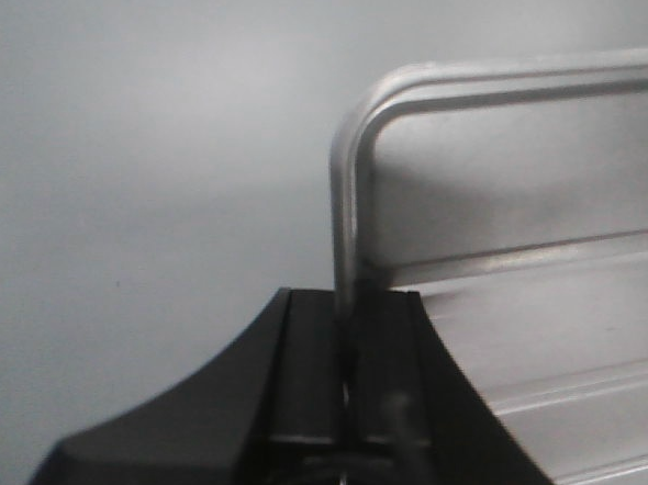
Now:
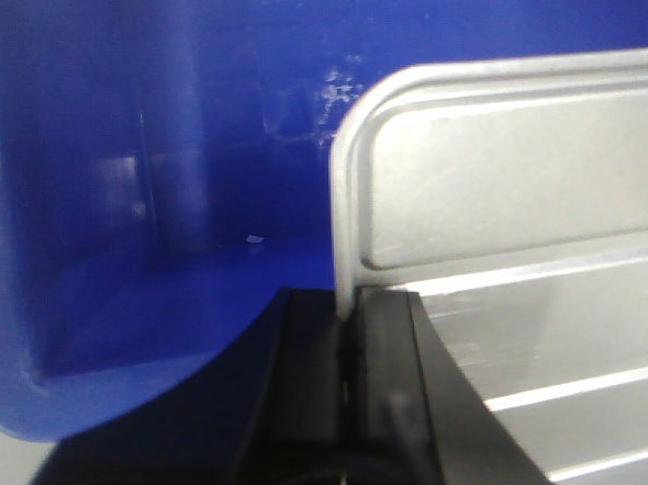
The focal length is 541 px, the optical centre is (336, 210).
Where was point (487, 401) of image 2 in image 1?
[489, 404]
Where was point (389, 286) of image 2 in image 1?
[390, 286]
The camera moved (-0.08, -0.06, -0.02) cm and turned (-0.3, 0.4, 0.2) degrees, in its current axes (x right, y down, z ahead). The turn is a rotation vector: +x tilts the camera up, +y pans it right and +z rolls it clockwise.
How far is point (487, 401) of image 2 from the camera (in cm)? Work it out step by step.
In image 1: (489, 404)
Lens distortion: small
Corrected for the turn = (489, 404) rotated by (0.3, -0.4, -0.2) degrees = (485, 400)
Parallax in x = 485 − 487 = -2 px, too small to triangulate
Estimated depth ≈ 14.0 cm
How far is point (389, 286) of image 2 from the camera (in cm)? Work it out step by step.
In image 1: (390, 286)
Lens distortion: small
Corrected for the turn = (390, 286) rotated by (0.3, -0.4, -0.2) degrees = (386, 283)
Parallax in x = 386 − 389 = -3 px, too small to triangulate
Estimated depth ≈ 11.6 cm
